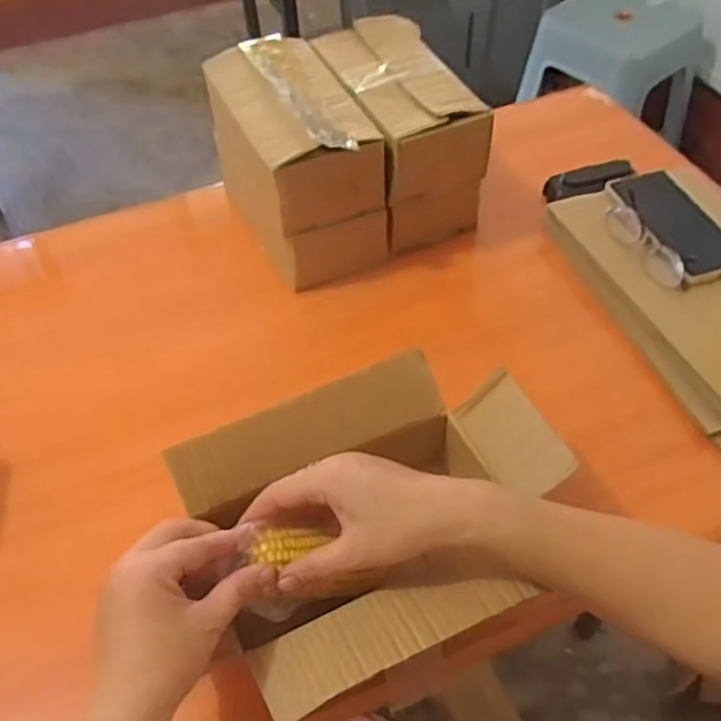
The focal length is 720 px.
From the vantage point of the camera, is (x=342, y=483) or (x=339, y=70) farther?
(x=339, y=70)

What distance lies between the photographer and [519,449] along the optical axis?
51.2cm

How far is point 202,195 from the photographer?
86.8cm

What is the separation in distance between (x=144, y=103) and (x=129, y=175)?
0.995 feet

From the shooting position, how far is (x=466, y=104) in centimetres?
71.9

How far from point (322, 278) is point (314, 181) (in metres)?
0.115

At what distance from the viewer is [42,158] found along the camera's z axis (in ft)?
7.640

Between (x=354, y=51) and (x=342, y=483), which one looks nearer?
(x=342, y=483)

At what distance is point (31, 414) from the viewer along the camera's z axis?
2.217ft

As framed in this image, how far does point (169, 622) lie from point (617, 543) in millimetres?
261

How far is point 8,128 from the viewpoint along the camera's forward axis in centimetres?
237.4

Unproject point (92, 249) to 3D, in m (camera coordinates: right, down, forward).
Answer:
(-0.296, -0.112, 0.825)

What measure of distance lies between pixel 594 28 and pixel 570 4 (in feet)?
0.264

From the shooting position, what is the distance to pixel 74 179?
2291 millimetres

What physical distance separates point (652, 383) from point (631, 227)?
177 millimetres

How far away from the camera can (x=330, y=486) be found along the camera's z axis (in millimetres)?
439

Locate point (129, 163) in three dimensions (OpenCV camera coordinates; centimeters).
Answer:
(-71.2, -57.9, 233.8)

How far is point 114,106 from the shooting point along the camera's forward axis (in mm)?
2458

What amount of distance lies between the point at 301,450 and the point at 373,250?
318 mm

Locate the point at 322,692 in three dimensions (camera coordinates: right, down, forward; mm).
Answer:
(-23, 204, 409)
